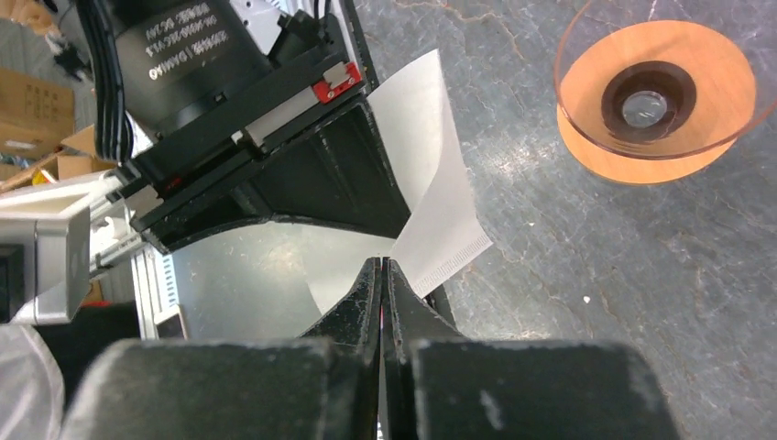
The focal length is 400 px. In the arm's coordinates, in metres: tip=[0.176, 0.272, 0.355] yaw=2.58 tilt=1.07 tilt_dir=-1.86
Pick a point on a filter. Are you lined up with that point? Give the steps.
Filter: at (664, 78)
Where the gripper would land if lowered vertically: (515, 267)
Gap right in the image ≈ 0.132 m
Gap up in the image ≈ 0.135 m
Image right, in the arm's axes = (cos(yaw), sin(yaw)) = (cos(2.58), sin(2.58)) = (-0.846, 0.533)
Image up, in the arm's axes = (-sin(yaw), cos(yaw)) = (-0.533, -0.846)
Move = gap right × image right + gap up × image up = 0.132 × (-0.846, 0.533) + 0.135 × (-0.533, -0.846) = (-0.184, -0.044) m
Goal = tip + move = (0.176, 0.272) + (-0.184, -0.044) = (-0.008, 0.228) m
Length of the move = √((-0.184)² + (-0.044)²) = 0.189 m
Lined up (within 0.02 m)? 0.189 ≥ 0.02, so no
